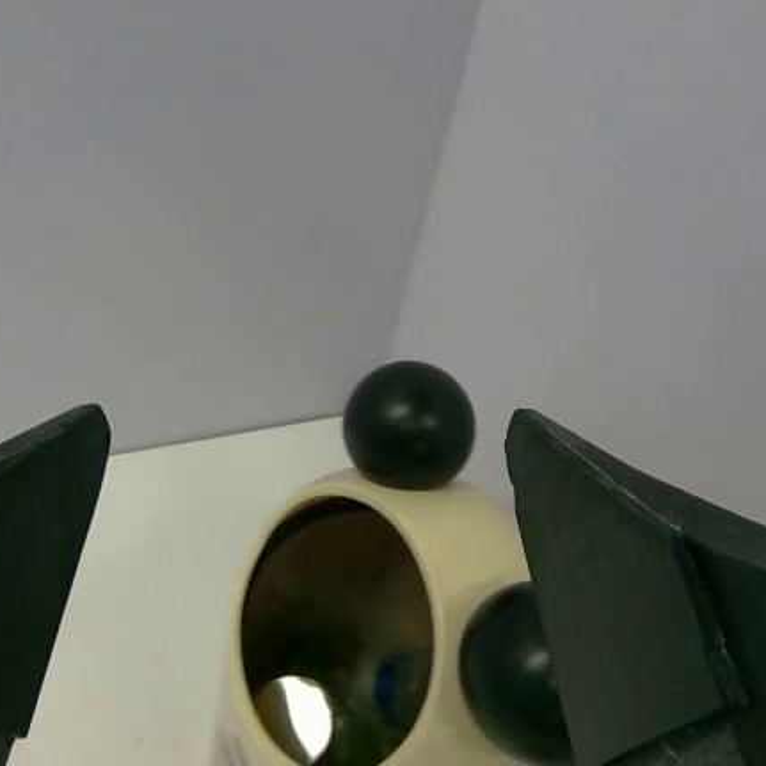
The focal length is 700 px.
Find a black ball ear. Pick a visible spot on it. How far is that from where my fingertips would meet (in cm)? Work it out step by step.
Where the fingertips would meet: pixel (302, 424), depth: about 14.9 cm
Black ball ear: pixel (407, 423), depth: about 36.2 cm
Forward = object depth - fingertip depth = 36.2 - 14.9 = 21.3 cm
Right of the fingertips: about 4.6 cm
Down from the fingertips: about 2.7 cm
Total distance = sqrt(forward^2 + right^2 + down^2) = sqrt(21.3^2 + 4.6^2 + 2.7^2) = 22.0 cm
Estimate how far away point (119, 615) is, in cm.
63.0
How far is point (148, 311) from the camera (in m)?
0.650
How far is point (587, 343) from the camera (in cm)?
51.1
